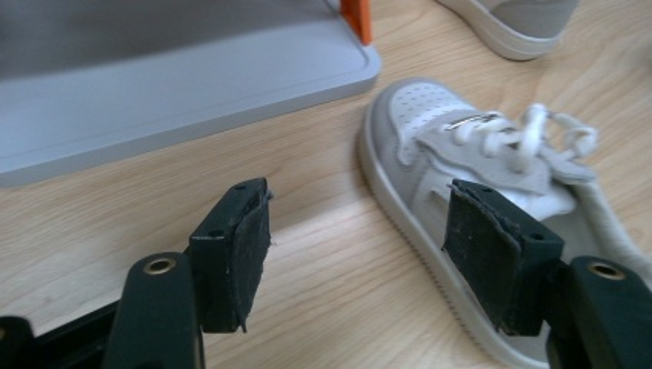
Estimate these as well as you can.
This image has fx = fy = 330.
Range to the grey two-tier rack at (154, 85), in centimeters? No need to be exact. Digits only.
20

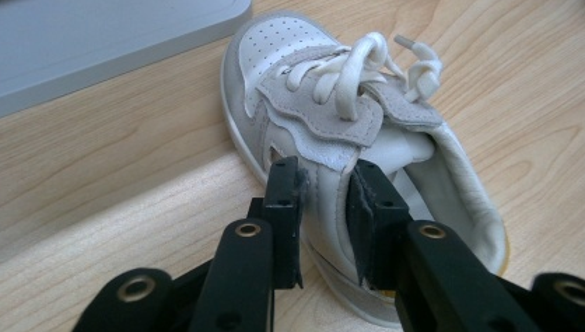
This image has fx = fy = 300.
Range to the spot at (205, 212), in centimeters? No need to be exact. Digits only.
15

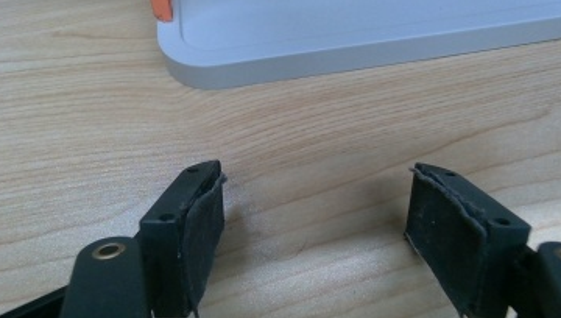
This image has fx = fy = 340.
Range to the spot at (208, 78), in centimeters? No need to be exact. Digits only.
13

